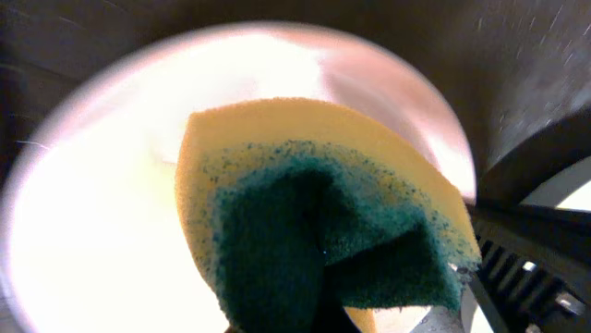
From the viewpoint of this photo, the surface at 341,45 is 0.117 m away.
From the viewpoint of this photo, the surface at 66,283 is 0.133 m away.
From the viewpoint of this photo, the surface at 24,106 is 0.103 m away.
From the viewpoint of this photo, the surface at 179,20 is 0.103 m away.
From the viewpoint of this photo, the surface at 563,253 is 0.101 m away.
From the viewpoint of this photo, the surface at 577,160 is 0.176 m away.
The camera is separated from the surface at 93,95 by 0.106 m.
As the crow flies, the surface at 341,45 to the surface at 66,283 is 0.158 m.
